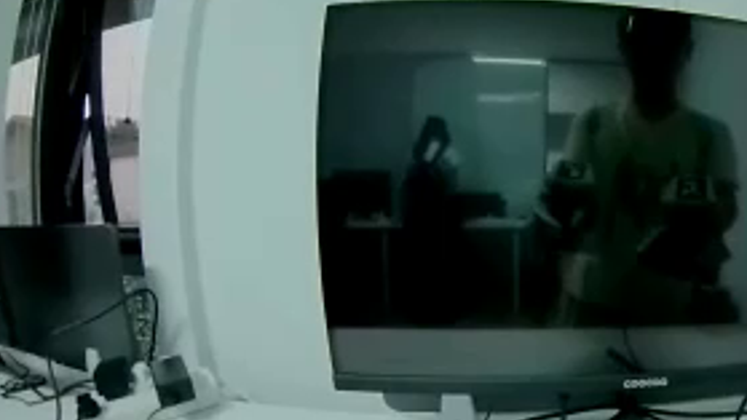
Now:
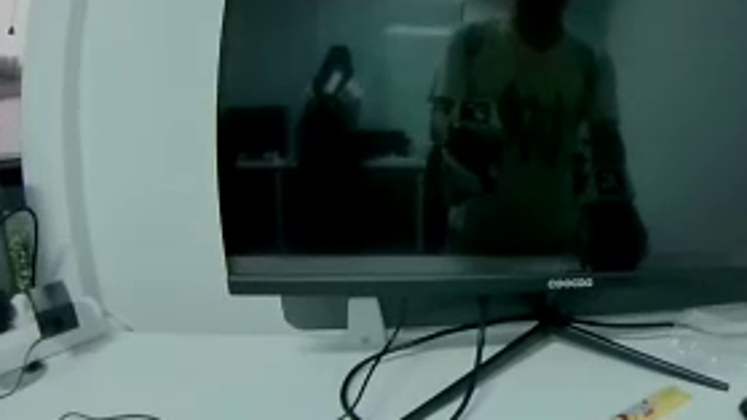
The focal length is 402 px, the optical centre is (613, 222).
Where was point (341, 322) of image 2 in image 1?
[435, 407]
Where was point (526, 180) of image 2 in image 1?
[603, 285]
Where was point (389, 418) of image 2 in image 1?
out of view
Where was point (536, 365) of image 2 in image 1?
out of view
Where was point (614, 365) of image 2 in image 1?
out of view
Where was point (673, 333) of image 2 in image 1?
out of view
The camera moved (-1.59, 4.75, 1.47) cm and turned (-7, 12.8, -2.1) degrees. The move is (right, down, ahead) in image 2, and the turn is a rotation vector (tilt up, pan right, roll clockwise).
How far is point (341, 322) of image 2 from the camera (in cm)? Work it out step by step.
Match in image 1: (435, 407)
Lens distortion: too large to triangulate
Estimated depth: about 39.0 cm
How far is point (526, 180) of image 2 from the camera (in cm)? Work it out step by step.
Match in image 1: (603, 285)
Lens distortion: small
With the camera's turn undone = (603, 285) rotated by (7, -12.8, 2.1) degrees = (510, 234)
Parallax in y = 234 - 180 = 54 px
Pixels from centre = 234 - 222 = 12 px
Depth = (focal length * move down - pixels from centre * move ahead) / parallax = (402 * 4.75 - 12 * 1.47) / 54 = (1909.5 - 17.64) / 54 = 1891.86 / 54 = 35.0 cm
